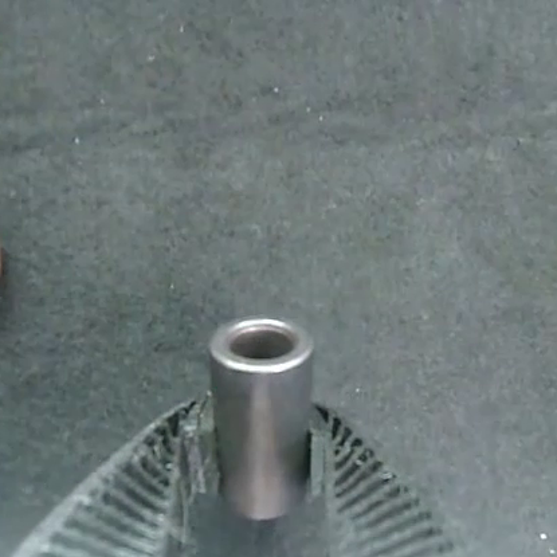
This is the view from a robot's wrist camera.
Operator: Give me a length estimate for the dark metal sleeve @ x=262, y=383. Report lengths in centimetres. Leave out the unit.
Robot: 4
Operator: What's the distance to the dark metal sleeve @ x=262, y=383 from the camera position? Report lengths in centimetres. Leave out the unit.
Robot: 11
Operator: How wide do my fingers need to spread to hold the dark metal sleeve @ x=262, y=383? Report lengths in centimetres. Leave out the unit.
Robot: 2
